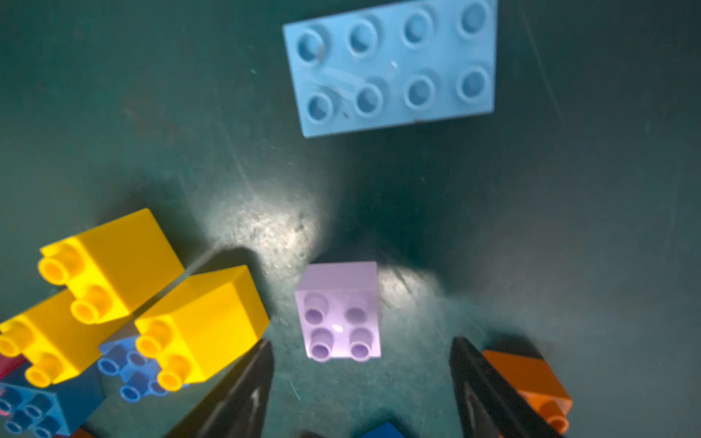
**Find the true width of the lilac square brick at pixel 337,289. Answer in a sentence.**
That'd be about 0.029 m.

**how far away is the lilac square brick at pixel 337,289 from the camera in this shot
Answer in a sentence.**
Its depth is about 0.088 m.

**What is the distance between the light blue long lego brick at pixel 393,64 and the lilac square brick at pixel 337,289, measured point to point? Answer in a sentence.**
The distance is about 0.072 m.

